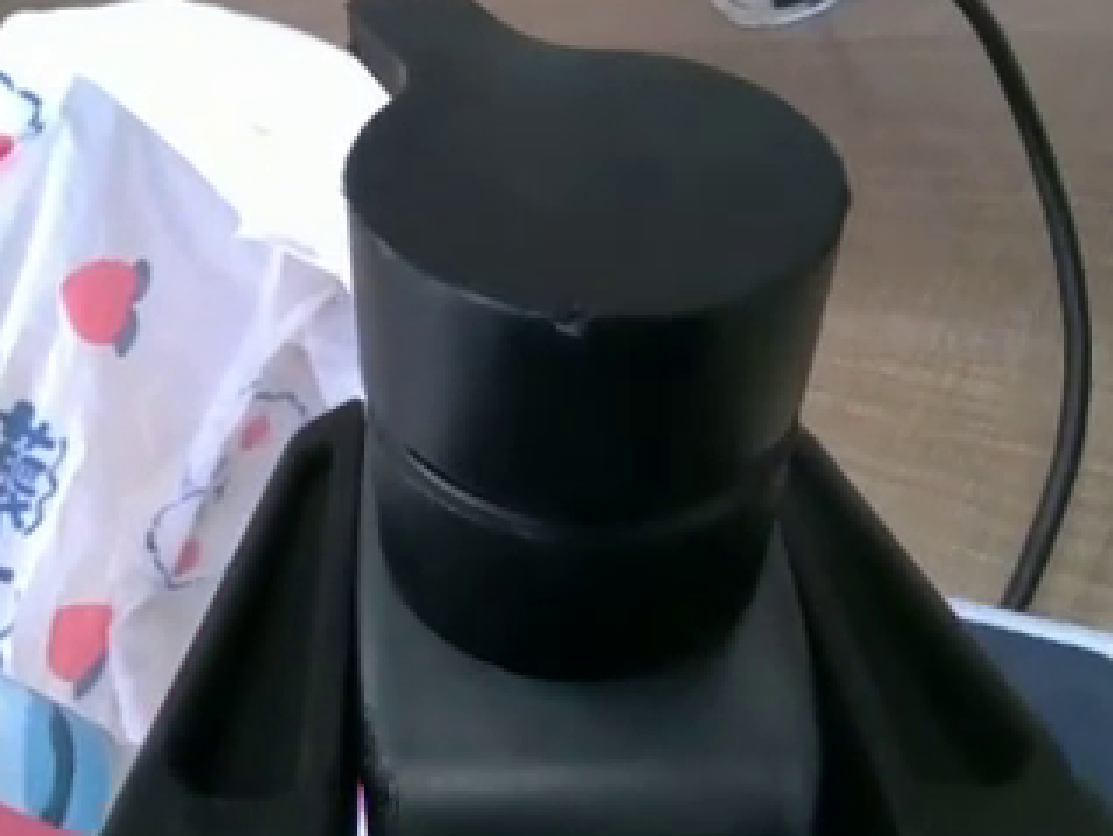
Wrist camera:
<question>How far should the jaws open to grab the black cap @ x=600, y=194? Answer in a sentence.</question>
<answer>It measures about 29 mm.</answer>
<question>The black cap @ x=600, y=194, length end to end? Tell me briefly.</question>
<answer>45 mm, roughly.</answer>
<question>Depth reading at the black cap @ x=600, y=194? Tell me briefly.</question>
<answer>Looks like 71 mm.</answer>
